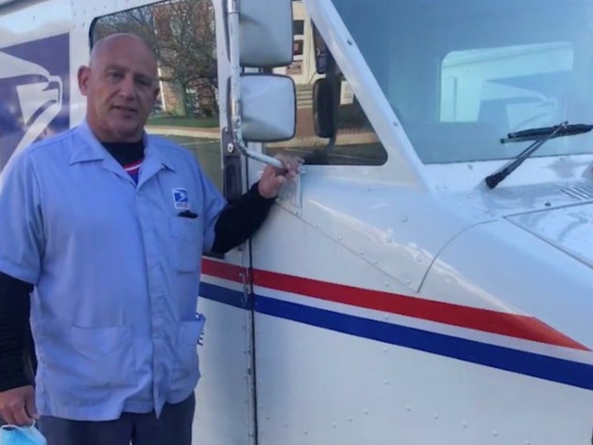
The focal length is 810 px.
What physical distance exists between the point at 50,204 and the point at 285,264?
0.72 m

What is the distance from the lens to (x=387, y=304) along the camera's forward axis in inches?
87.4

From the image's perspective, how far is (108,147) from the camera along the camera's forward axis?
253 cm

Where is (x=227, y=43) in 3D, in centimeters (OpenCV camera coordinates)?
(-22, -57, 257)

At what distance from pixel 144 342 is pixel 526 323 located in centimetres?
111

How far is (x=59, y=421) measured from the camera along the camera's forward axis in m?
2.45

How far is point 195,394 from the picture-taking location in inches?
114

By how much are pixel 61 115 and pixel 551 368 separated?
2587mm

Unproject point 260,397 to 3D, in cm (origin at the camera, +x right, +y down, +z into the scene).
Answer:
(-12, 58, 267)

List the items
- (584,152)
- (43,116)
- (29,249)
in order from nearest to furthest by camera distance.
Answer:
(29,249) < (584,152) < (43,116)

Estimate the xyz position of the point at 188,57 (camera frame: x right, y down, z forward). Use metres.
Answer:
(-0.39, -0.60, 2.93)

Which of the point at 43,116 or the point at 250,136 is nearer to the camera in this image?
the point at 250,136

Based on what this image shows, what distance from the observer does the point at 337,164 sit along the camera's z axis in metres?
2.50

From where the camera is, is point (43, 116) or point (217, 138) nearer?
point (217, 138)

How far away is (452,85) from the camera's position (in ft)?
8.62

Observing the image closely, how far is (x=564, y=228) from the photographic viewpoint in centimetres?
221

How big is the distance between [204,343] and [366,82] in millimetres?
1115

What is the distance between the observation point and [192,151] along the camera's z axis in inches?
118

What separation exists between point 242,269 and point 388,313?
0.63m

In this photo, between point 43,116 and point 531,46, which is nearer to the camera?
point 531,46

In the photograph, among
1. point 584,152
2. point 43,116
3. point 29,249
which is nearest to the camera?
point 29,249

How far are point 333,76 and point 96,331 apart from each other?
1047mm

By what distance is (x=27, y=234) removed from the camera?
2329mm
